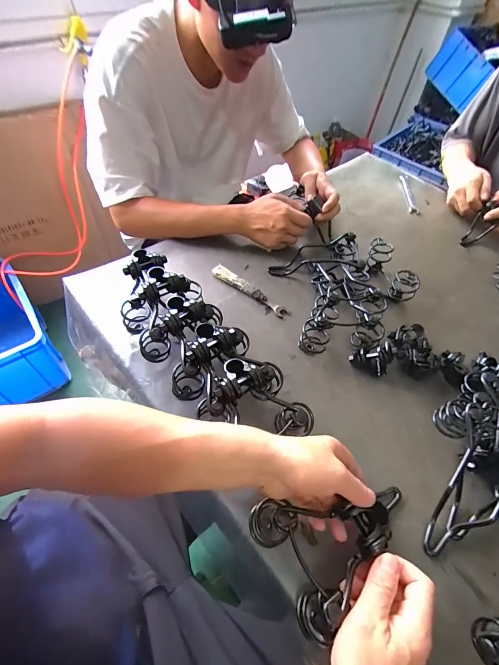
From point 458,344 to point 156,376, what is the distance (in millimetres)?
499

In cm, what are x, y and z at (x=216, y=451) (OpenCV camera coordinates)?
(-3.1, 10.9, 29.5)

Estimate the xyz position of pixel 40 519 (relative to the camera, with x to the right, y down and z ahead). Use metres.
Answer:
(-0.264, 0.236, 0.408)

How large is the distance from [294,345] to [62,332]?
151.4 cm

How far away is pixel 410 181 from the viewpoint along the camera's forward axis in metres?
0.90

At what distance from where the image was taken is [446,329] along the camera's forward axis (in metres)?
0.57

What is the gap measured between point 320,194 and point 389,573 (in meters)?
0.63

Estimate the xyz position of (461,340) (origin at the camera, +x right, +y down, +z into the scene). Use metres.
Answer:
(0.365, 0.013, 0.557)

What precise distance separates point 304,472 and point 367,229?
622 mm

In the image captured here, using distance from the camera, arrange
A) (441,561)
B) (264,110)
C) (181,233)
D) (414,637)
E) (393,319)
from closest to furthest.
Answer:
(414,637)
(441,561)
(393,319)
(181,233)
(264,110)

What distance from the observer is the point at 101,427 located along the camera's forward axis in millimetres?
282

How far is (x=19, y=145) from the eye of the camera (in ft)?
3.44

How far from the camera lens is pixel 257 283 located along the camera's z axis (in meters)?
0.63

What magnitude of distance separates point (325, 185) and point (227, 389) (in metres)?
0.50

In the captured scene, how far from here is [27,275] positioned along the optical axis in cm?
120.7

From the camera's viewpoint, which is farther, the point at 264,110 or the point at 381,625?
the point at 264,110

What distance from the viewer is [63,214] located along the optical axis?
4.099 ft

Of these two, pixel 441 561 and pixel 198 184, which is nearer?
pixel 441 561

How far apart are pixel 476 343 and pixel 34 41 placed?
58.66 inches

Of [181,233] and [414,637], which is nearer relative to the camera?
[414,637]

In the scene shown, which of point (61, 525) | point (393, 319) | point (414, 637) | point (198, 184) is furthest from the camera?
point (198, 184)

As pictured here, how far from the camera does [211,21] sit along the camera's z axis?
51.5 cm

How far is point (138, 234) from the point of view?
69.1 centimetres
